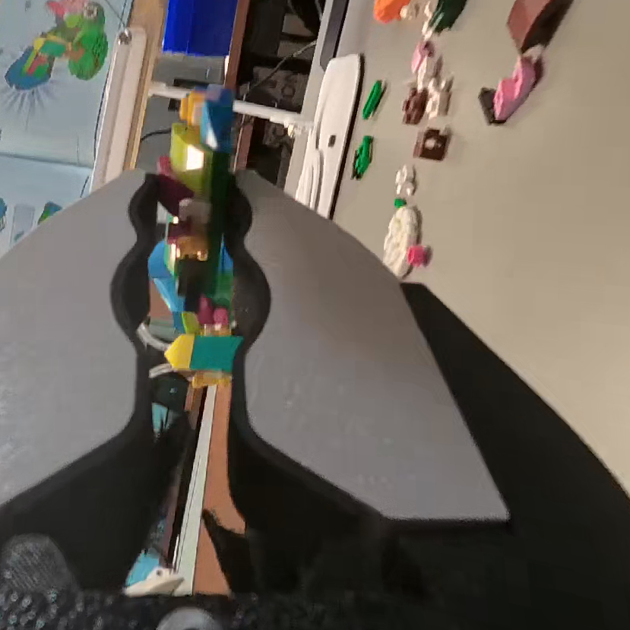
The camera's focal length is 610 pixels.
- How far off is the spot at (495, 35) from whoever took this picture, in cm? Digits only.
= 19.3
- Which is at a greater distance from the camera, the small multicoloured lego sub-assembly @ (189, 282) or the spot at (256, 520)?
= small multicoloured lego sub-assembly @ (189, 282)
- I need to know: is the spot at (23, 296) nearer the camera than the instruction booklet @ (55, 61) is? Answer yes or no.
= yes
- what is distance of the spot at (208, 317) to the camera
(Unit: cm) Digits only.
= 28.6
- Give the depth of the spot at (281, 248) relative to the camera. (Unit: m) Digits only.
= 0.102
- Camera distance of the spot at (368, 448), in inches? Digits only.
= 3.0
